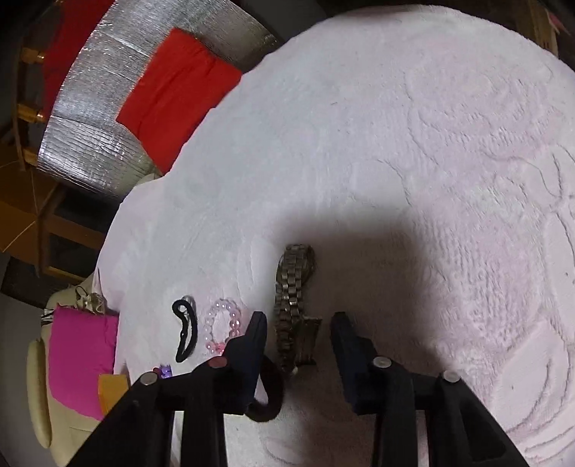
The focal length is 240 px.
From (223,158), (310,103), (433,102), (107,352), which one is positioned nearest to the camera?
(433,102)

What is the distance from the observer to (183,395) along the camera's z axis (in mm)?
60

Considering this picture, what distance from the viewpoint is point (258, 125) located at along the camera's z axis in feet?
0.835

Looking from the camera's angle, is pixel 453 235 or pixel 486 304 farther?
pixel 453 235

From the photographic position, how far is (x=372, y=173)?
0.446ft

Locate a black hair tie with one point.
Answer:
(187,333)

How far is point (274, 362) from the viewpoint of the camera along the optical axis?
12.8 cm

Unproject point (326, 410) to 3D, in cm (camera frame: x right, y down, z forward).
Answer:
(2.1, 9.4, 9.9)

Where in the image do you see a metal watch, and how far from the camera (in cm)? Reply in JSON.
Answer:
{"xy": [292, 289], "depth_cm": 13.0}

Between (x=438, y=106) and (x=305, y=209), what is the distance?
0.398 feet

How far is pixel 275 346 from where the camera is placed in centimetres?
13.2

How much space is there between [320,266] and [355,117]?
117 mm

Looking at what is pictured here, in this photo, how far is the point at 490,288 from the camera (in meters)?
0.073

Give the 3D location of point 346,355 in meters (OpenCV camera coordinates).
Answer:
(0.022, 0.045, 0.077)

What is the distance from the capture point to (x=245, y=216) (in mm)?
201

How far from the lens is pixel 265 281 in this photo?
0.525ft

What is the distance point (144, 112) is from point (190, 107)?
208 mm

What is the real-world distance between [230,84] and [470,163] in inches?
25.67

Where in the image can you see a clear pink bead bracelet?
(223,324)

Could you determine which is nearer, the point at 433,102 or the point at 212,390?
the point at 212,390
